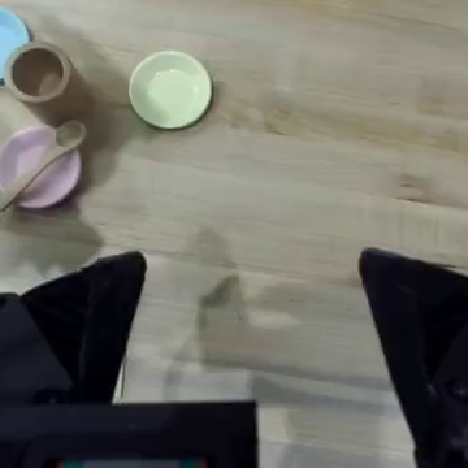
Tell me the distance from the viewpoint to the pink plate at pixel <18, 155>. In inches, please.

17.8

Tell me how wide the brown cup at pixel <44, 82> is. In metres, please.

0.053

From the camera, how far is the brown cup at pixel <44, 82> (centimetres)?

45.1

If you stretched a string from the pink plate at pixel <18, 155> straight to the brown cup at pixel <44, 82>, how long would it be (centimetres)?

7.3

